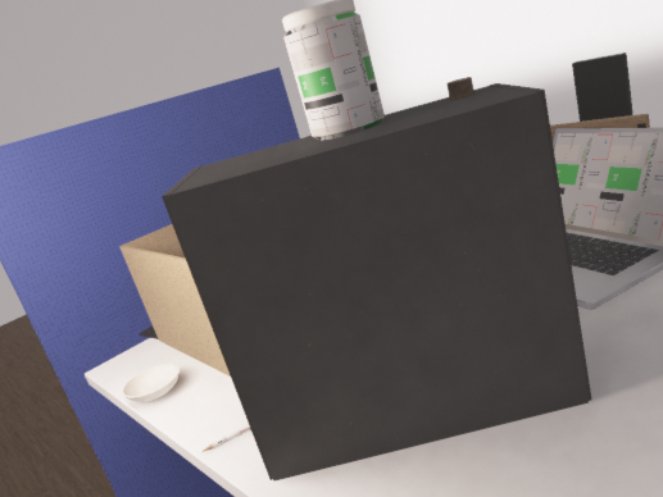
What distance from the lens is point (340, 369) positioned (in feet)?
2.15

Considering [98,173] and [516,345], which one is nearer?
[516,345]

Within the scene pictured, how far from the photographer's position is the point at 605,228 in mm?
1070

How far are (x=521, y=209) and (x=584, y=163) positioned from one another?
24.59 inches

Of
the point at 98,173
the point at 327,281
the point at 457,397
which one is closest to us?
the point at 327,281

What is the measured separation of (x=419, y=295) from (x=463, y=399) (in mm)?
144

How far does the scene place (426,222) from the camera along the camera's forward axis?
0.60m

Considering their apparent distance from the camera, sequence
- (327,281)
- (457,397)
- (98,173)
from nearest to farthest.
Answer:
(327,281)
(457,397)
(98,173)

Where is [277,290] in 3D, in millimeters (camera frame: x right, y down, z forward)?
(-58, 45, 622)

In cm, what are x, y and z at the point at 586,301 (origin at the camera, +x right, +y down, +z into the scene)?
(38.9, 8.1, 86.8)

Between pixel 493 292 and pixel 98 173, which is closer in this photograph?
pixel 493 292

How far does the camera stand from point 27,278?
1.32 meters

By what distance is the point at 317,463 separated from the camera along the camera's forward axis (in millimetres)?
694

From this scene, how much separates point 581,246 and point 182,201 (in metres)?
0.77

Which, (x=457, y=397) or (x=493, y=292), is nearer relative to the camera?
(x=493, y=292)

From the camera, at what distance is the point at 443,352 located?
650mm

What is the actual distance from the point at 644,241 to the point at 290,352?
70.4 centimetres

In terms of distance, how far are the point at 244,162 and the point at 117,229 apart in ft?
2.92

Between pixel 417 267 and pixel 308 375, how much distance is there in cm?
17.8

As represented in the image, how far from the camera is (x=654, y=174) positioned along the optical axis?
0.99 m

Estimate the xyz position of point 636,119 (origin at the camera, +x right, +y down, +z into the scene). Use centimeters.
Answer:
(110.6, -46.7, 206.1)

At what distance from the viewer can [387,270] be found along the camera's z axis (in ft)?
2.03

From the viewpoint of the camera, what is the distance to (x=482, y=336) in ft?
2.12
